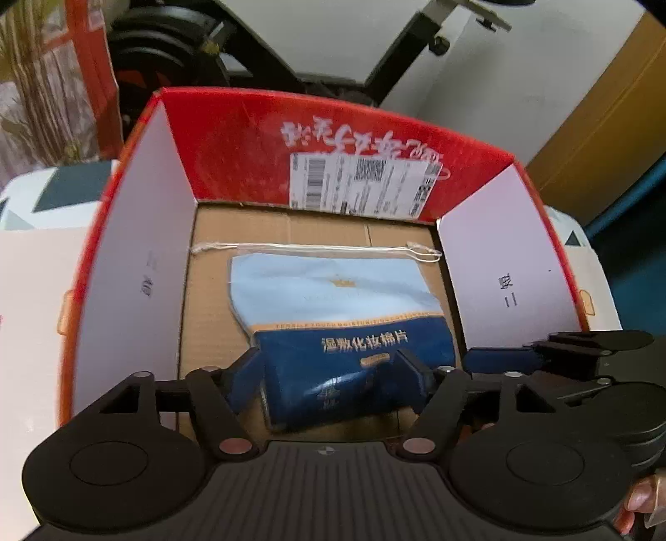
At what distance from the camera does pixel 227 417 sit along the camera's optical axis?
7.1cm

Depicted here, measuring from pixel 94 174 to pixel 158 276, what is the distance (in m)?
0.214

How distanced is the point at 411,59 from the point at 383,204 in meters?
0.529

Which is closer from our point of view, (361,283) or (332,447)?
(332,447)

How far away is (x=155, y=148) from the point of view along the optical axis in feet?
0.540

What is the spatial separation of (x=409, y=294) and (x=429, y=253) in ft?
0.290

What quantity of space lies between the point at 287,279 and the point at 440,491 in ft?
0.624

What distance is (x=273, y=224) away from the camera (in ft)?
0.914

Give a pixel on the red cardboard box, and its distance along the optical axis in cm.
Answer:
[233, 137], 20.4 cm

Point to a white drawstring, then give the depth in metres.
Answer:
[316,249], 0.271 metres

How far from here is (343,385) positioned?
0.560 ft

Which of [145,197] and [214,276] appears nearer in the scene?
[145,197]

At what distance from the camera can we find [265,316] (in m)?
0.197

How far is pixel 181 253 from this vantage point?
0.219 m

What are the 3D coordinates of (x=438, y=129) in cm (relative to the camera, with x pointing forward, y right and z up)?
(21.3, 8.8, 11.9)

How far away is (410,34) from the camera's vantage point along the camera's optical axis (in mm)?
501

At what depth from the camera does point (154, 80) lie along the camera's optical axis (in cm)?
51.1

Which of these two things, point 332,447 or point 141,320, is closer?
point 332,447

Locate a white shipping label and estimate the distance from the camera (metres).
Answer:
(362, 187), 0.262 metres

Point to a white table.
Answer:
(33, 291)

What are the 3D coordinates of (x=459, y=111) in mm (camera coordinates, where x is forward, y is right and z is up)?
(768, 395, 504)
